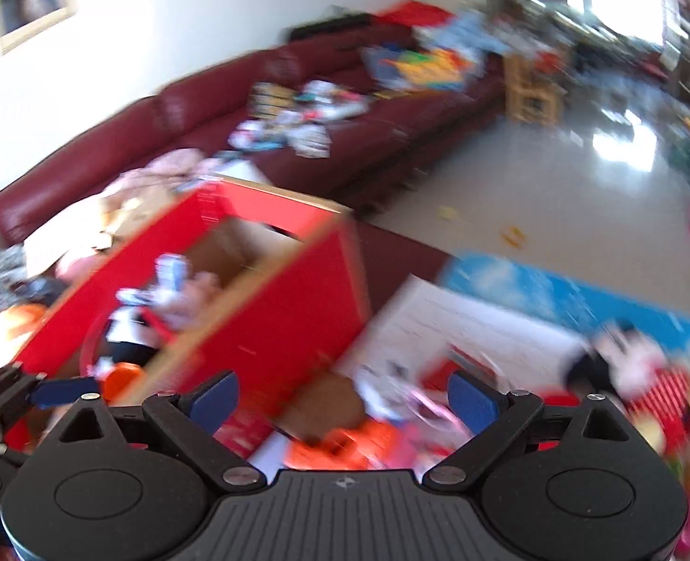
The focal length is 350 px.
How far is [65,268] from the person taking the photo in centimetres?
83.4

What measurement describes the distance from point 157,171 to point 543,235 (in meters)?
1.668

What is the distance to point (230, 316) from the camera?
29.7 cm

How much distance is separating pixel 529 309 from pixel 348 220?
318 millimetres

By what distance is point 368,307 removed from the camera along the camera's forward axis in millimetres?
569

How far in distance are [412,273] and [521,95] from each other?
2.352m

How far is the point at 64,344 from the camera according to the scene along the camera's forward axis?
0.384m

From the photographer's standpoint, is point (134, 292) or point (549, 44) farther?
point (549, 44)

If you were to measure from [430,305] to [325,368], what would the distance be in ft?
0.627

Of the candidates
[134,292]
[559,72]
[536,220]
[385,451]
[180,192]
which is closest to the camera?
[385,451]

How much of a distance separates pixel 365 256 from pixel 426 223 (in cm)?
95.4

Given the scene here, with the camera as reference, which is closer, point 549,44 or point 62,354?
point 62,354

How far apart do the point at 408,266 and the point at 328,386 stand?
306 millimetres

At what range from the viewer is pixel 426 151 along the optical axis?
5.518 ft

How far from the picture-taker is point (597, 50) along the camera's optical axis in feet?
8.901

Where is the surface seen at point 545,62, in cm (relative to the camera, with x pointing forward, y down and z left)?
(208.0, -176.8, -160.0)

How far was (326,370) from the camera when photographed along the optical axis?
460 mm

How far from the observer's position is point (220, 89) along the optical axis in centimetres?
146.9

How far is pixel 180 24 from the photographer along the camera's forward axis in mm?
1329

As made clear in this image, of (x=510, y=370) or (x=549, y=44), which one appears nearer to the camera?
(x=510, y=370)

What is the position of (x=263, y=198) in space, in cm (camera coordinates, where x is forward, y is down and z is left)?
(44.3, -10.7, 10.7)

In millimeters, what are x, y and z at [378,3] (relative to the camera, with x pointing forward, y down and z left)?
(2113, -2179, -257)

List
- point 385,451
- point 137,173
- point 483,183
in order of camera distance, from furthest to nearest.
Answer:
point 483,183 > point 137,173 > point 385,451
